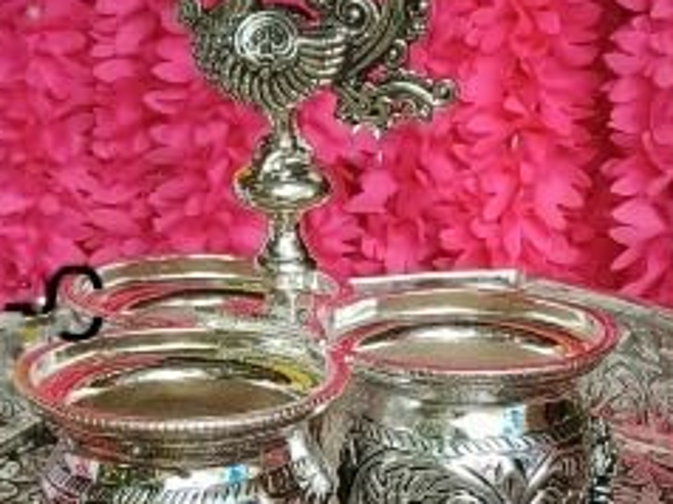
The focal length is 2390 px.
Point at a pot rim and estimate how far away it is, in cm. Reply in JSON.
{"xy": [176, 349], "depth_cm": 54.2}
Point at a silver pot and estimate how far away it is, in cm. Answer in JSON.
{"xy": [185, 460], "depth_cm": 49.4}
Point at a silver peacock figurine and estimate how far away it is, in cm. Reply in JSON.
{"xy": [335, 18], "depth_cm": 58.1}
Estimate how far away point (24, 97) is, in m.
0.678
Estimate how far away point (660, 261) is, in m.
0.671
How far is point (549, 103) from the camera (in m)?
0.667
